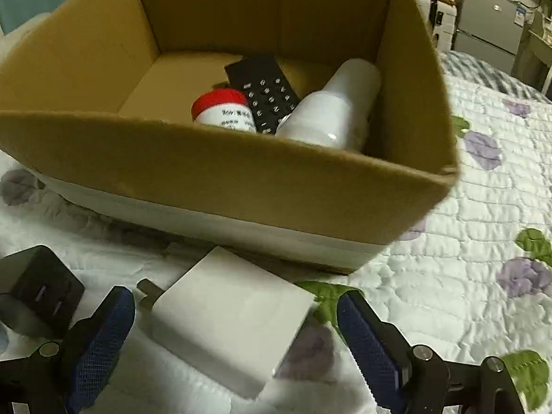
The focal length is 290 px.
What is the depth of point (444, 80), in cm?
7.0
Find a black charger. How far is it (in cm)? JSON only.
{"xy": [36, 291], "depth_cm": 12.0}
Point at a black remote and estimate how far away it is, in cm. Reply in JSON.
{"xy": [263, 92], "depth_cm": 18.6}
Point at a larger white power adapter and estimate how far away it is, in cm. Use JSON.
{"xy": [233, 326], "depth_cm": 9.8}
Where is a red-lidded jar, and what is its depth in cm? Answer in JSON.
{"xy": [223, 111], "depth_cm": 15.1}
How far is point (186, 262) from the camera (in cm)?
14.6
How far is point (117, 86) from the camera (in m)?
0.218
